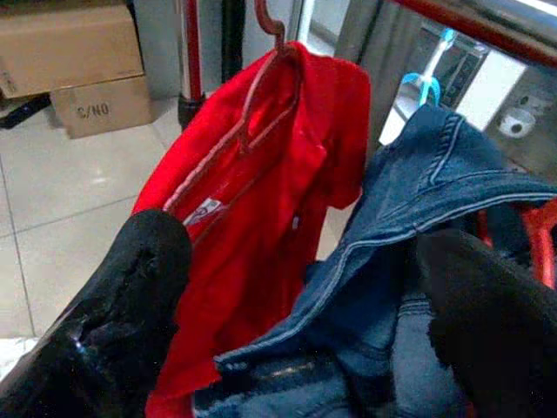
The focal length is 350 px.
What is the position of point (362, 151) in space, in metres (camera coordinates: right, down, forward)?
(0.077, -0.050, 0.319)

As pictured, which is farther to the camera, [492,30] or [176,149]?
[176,149]

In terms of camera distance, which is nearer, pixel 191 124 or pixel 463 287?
pixel 463 287

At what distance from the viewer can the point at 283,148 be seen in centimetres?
27.9

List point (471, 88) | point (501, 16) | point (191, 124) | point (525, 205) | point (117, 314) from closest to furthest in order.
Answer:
point (117, 314)
point (501, 16)
point (525, 205)
point (191, 124)
point (471, 88)

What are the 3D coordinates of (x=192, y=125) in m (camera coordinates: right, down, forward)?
(-0.055, -0.052, 0.226)

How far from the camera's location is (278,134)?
265 millimetres

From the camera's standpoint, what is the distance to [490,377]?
0.237ft

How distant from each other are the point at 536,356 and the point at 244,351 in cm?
15.7

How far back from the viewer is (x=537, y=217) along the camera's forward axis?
15.9cm

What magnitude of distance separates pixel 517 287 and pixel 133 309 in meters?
0.076

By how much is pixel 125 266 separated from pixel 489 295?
77 mm

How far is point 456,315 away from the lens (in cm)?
8.4

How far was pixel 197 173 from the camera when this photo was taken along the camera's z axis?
222mm

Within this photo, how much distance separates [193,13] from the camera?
30.6cm

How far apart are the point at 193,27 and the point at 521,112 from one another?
0.607 meters

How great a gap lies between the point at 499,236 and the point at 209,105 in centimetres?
18.8

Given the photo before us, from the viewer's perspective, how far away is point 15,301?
91.8cm

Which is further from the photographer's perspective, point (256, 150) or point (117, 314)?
point (256, 150)

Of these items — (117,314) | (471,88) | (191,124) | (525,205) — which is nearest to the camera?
(117,314)

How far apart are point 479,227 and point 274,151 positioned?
150mm

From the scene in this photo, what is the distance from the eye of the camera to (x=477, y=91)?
57.9cm

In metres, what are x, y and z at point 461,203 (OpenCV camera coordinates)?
(0.090, -0.002, 0.171)
